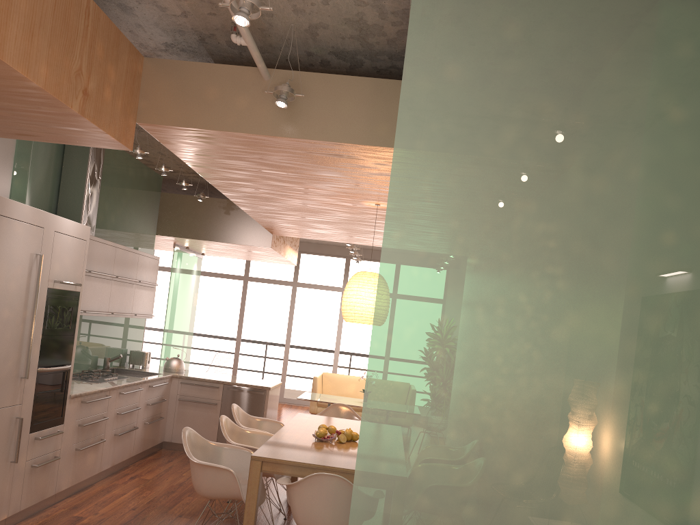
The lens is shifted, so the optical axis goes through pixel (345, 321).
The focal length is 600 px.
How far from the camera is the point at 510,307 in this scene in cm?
243

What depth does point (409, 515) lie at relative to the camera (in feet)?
8.01

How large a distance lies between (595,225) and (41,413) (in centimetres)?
407

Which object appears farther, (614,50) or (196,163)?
(196,163)

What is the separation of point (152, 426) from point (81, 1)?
15.8 ft

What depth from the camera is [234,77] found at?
3.60 meters

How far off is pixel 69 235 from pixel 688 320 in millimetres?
4187

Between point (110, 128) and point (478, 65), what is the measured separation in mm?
2046

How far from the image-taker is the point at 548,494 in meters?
2.40

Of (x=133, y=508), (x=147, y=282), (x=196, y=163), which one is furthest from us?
(x=147, y=282)

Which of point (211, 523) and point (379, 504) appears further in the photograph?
point (211, 523)

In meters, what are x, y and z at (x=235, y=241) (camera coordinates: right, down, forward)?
(-1.45, -1.04, 7.93)

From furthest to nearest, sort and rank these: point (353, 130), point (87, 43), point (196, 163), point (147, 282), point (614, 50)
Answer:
point (147, 282)
point (196, 163)
point (353, 130)
point (87, 43)
point (614, 50)

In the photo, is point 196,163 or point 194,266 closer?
point 196,163

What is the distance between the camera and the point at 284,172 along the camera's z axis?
4440 mm

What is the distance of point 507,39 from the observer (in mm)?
2443

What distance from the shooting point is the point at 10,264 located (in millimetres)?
3969

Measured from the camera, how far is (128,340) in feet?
24.8

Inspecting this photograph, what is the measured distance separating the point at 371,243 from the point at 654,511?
217 inches

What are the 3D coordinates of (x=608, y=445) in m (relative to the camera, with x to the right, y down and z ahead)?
(1.04, 0.49, 2.39)

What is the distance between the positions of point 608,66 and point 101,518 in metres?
4.55

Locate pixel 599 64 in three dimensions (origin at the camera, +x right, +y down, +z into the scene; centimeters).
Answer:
(102, -103, 241)

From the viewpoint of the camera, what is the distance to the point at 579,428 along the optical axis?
94.4 inches
